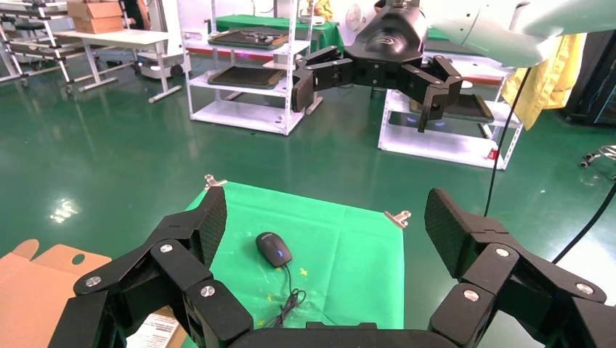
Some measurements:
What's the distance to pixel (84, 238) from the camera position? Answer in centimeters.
155.6 cm
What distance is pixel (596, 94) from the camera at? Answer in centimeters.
284.0 cm
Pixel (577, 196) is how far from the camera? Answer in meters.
1.990 m
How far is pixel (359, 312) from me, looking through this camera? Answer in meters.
0.645 m
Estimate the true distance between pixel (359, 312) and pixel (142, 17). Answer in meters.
4.066 m
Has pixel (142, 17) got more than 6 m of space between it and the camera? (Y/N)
N
